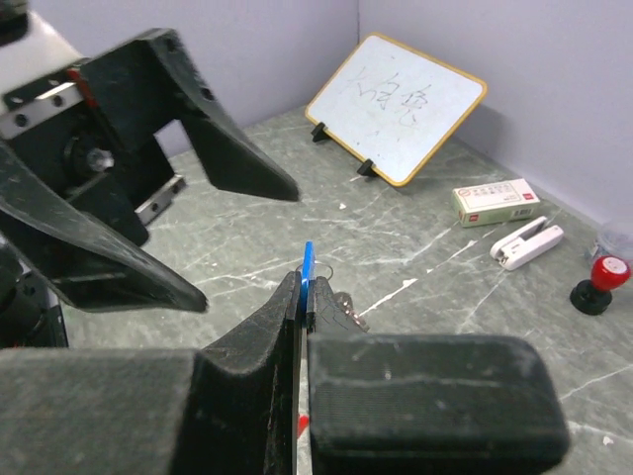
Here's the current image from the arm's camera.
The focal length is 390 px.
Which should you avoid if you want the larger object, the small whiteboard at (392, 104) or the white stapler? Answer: the white stapler
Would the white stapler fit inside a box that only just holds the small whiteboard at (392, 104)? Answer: yes
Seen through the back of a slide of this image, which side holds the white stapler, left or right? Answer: left
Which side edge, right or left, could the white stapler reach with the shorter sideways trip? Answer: right
